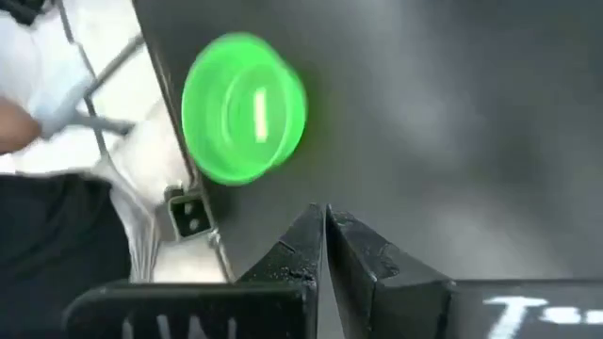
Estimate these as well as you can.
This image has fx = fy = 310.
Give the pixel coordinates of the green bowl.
(243, 106)
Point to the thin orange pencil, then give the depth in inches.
Not in this picture
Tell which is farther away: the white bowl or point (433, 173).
No white bowl in this image
